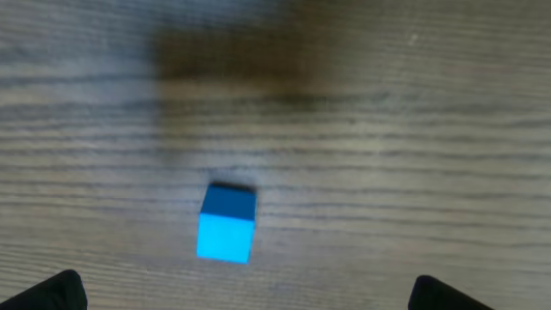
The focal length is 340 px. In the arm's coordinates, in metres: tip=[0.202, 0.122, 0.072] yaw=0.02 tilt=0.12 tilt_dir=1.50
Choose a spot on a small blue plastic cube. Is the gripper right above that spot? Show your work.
Small blue plastic cube: at (226, 229)
Going straight down, the gripper lands at: (257, 165)
Gap right in the image ≈ -0.015 m
Gap up in the image ≈ -0.024 m
Image right, in the arm's axes = (cos(yaw), sin(yaw)) = (cos(0.02), sin(0.02)) = (1.000, 0.020)
Image up, in the arm's axes = (-sin(yaw), cos(yaw)) = (-0.020, 1.000)
Move = gap right × image right + gap up × image up = -0.015 × (1.000, 0.020) + (-0.024) × (-0.020, 1.000) = (-0.015, -0.024) m
Goal = tip + move = (0.202, 0.122) + (-0.015, -0.024) = (0.187, 0.098) m
Length of the move = √((-0.015)² + (-0.024)²) = 0.028 m
Lined up (within 0.02 m)? 0.028 ≥ 0.02, so no
